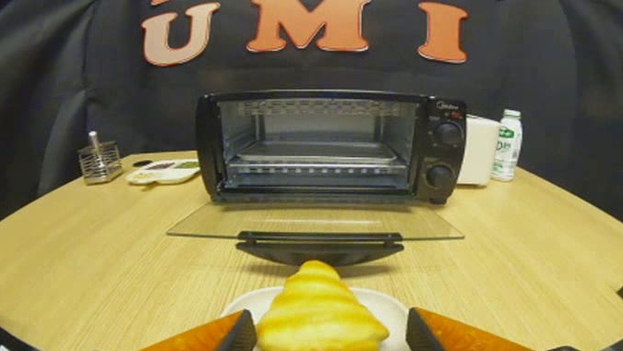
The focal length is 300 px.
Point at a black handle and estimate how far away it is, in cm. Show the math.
Pixel: (319, 246)
Endpoints: (235, 248), (401, 250)
Apparent size = sqrt((401 - 235)^2 + (250 - 248)^2) = 166 px
Actual size: about 15.1 cm
Depth = focal length * actual size / apparent size = 300 * 15.1 / 166 = 27.3 cm
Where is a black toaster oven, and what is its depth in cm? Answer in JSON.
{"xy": [446, 149], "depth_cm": 36.9}
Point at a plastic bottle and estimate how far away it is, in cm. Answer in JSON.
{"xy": [507, 144], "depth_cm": 53.0}
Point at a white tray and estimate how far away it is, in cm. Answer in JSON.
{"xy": [164, 171], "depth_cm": 58.0}
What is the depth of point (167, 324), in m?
0.193
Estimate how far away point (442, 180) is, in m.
0.388
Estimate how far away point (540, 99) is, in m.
0.762
